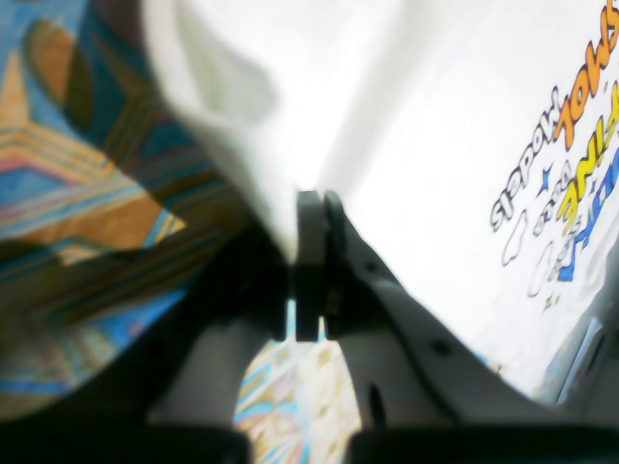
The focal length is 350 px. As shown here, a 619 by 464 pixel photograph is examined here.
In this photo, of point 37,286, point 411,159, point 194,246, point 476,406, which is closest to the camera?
point 476,406

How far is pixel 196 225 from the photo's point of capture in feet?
0.310

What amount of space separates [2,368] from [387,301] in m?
0.085

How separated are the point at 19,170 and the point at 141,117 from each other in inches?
1.02

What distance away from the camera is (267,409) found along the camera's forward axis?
0.446 feet

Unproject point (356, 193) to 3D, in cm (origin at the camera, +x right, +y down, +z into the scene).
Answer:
(1.8, -1.5, 13.6)

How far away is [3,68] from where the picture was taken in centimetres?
6.2

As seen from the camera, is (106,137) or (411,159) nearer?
(106,137)

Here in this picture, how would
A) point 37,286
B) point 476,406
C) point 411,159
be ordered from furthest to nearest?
1. point 411,159
2. point 37,286
3. point 476,406

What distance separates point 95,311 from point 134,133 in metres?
0.044

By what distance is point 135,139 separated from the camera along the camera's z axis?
0.079m

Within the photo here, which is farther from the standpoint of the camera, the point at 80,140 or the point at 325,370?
the point at 325,370

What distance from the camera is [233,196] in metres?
0.096

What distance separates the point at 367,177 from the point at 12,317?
0.375 ft

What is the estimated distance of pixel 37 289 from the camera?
75 mm

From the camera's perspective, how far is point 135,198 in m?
0.083

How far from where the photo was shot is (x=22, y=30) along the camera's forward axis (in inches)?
2.45

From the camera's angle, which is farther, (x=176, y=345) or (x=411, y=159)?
(x=411, y=159)

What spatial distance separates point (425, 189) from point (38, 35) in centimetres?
14.6

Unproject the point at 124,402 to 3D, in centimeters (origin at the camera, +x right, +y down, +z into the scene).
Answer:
(-2.8, 2.6, 5.2)

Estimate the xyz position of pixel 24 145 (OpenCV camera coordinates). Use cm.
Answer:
(-5.5, -1.7, 6.7)

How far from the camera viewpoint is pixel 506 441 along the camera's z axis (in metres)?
0.039

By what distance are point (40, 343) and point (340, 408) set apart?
0.446 feet
